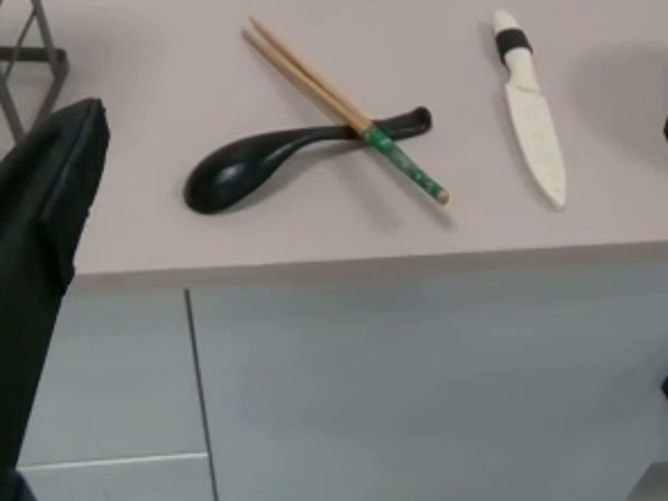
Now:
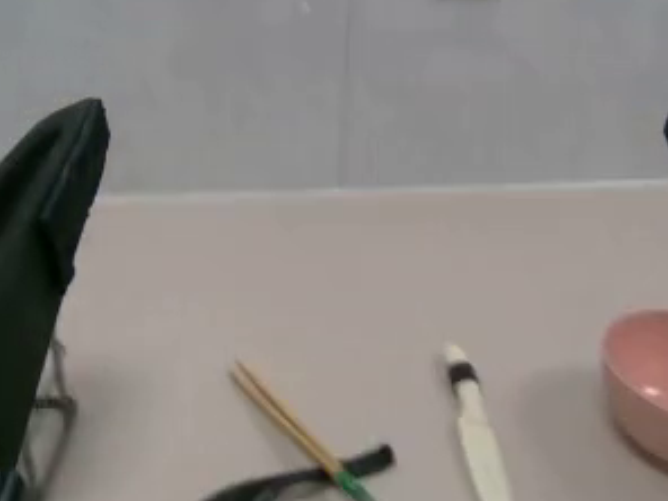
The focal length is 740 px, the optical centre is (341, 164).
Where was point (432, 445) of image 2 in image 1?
[475, 110]
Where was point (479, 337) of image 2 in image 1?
[534, 9]
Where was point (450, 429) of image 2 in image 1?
[496, 95]
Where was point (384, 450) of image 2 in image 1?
[421, 112]
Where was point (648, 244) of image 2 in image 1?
out of view
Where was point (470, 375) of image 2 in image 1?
[522, 43]
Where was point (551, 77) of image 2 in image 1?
out of view
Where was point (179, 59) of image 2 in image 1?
out of view
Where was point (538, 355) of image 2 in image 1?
[602, 28]
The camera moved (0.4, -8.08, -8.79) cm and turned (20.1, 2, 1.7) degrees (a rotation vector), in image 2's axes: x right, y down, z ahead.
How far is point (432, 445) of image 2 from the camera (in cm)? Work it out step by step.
Same point in image 1: (475, 110)
Lens distortion: small
Corrected for the turn = (475, 110) rotated by (-20.1, -2, -1.7) degrees = (455, 371)
Parallax in y = 371 - 445 = -74 px
Pixels from centre = 371 - 164 = 207 px
Depth = (focal length * move down - pixels from centre * move ahead) / parallax = (740 * (-8.08) - 207 * (-8.79)) / (-74) = (-5979.2 - (-1819.53)) / (-74) = -4159.67 / (-74) = 56.2 cm
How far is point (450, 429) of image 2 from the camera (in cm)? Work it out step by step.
Same point in image 1: (496, 95)
Lens distortion: small
Corrected for the turn = (496, 95) rotated by (-20.1, -2, -1.7) degrees = (475, 354)
Parallax in y = 354 - 429 = -75 px
Pixels from centre = 354 - 164 = 190 px
Depth = (focal length * move down - pixels from centre * move ahead) / parallax = (740 * (-8.08) - 190 * (-8.79)) / (-75) = (-5979.2 - (-1670.1)) / (-75) = -4309.1 / (-75) = 57.5 cm
